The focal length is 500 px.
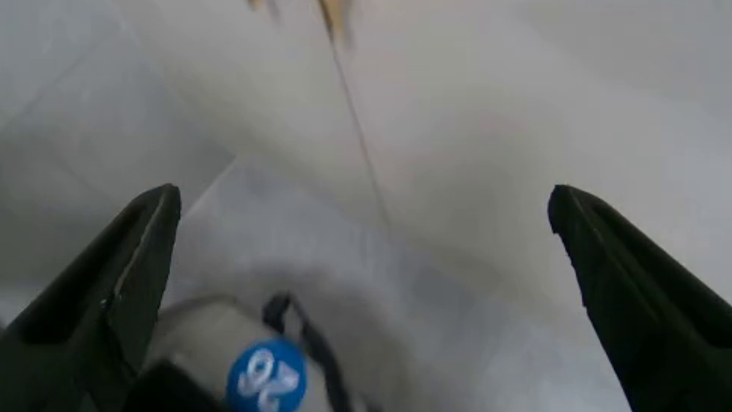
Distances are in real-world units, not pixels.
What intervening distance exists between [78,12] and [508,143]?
0.592m

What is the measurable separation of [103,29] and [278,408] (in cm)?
56.1

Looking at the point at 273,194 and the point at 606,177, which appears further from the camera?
the point at 273,194

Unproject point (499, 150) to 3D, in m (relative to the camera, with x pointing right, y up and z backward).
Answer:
(0.093, 0.039, -0.354)

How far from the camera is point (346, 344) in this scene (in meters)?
0.776

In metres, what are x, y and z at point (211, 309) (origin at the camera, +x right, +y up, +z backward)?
(-0.228, -0.153, -0.711)

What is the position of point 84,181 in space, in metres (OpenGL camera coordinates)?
(-0.461, 0.041, -0.774)

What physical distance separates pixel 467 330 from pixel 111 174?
0.627 m

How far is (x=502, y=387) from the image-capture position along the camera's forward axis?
70.6 centimetres

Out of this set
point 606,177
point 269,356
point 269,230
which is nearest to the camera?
point 606,177

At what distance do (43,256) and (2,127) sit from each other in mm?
245

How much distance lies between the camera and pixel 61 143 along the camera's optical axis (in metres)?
0.706

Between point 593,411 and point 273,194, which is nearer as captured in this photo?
point 593,411

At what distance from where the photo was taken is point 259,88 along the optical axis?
540 mm

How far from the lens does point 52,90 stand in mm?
638

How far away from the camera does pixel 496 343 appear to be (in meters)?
0.728

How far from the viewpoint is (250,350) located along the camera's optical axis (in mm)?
662

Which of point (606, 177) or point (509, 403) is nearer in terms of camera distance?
point (606, 177)

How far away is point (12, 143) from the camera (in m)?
0.658

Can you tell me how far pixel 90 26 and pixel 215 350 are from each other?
1.561ft

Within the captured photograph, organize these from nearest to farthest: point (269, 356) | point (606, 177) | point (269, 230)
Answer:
point (606, 177), point (269, 356), point (269, 230)

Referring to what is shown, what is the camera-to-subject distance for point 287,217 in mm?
908

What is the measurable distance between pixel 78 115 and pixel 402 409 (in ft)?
2.091
